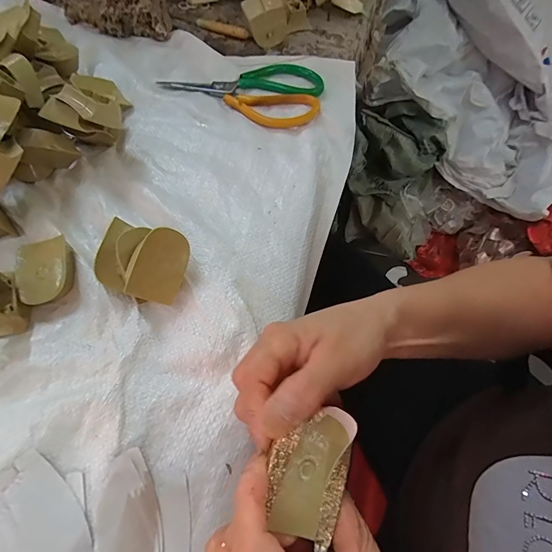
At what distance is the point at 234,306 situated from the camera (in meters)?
0.283

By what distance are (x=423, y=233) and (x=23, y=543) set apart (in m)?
1.022

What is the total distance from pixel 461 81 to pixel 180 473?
994 mm

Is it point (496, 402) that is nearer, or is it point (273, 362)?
point (273, 362)

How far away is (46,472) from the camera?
229 mm

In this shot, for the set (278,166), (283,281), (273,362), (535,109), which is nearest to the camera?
(273,362)

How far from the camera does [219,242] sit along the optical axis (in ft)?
1.034

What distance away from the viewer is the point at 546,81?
2.700 feet

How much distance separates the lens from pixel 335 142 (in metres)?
0.405

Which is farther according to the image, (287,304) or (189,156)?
(189,156)

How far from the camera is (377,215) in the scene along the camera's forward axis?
0.952 m

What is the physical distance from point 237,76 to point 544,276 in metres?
0.384

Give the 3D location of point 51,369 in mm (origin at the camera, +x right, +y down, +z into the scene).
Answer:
(-166, 69, 260)

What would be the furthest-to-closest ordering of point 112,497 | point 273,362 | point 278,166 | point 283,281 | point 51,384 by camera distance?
point 278,166 > point 283,281 > point 51,384 > point 112,497 > point 273,362

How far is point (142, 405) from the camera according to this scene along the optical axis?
0.254m

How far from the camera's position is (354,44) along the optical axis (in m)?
0.487

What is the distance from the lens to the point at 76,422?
24.4 cm

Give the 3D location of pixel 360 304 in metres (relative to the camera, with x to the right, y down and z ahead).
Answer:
(0.055, 0.018, 0.226)

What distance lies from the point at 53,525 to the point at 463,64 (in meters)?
1.137

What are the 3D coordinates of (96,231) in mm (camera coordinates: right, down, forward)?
(-166, -41, 326)

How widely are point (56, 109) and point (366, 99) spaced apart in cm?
71.3

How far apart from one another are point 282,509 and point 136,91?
1.441ft

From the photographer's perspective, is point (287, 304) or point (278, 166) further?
point (278, 166)
